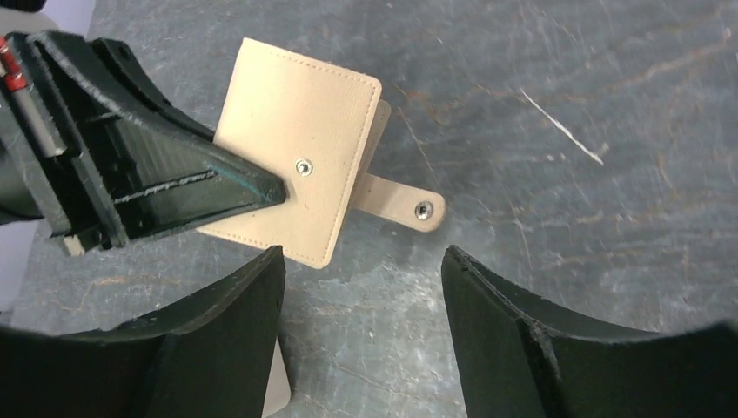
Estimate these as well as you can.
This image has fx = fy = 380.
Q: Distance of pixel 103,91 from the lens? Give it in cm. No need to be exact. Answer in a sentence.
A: The range from the camera to pixel 103,91 is 16 cm.
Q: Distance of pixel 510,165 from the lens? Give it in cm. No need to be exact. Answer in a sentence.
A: The range from the camera to pixel 510,165 is 24 cm.
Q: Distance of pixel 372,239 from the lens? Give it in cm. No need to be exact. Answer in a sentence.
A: The range from the camera to pixel 372,239 is 28 cm.
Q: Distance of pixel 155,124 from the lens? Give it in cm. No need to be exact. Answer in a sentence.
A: The range from the camera to pixel 155,124 is 17 cm.
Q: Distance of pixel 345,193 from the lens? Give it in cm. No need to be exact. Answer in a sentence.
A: The range from the camera to pixel 345,193 is 19 cm.
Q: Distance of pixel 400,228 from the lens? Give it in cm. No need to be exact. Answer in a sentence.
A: The range from the camera to pixel 400,228 is 27 cm.
